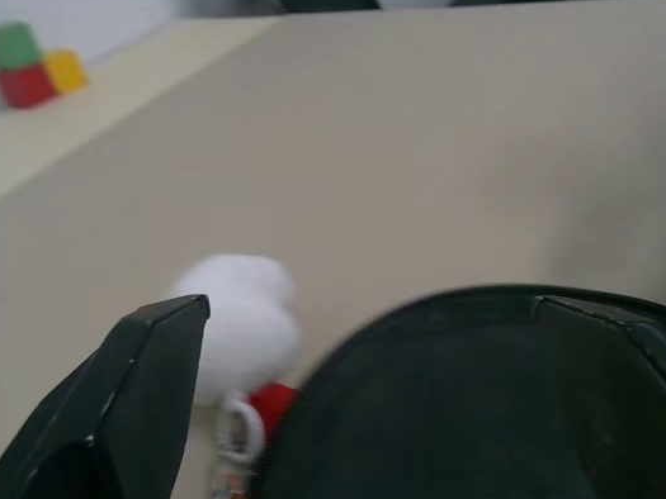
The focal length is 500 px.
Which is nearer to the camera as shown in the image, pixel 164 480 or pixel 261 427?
pixel 164 480

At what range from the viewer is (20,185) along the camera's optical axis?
0.437 metres

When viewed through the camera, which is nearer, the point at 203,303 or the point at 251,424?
the point at 203,303

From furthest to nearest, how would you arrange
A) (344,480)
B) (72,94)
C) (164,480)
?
1. (72,94)
2. (344,480)
3. (164,480)

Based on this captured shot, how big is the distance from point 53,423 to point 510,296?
190 millimetres

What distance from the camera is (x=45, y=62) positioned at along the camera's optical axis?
0.602 metres

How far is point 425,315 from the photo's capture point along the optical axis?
21.4cm

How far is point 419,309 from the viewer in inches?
8.54

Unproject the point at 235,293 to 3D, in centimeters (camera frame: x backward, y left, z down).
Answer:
(-20.9, 4.1, 1.8)

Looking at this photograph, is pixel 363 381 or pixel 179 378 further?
pixel 363 381

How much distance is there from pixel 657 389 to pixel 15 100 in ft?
2.300

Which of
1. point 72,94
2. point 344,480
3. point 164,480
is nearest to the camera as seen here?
point 164,480

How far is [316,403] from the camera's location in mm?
189

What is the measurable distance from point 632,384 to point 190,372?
0.071 m

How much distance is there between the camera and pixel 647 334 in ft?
0.241

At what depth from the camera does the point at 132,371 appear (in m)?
0.067

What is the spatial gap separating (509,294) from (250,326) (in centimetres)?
11.1

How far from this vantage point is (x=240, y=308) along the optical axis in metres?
0.202

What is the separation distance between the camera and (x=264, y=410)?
0.191 m

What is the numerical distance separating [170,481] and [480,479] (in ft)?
0.354

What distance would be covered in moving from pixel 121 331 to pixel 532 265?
21.7cm

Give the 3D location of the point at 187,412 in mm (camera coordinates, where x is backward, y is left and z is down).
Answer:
(-86, 25, 29)

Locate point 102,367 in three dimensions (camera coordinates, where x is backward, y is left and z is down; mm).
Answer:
(-67, 31, 16)
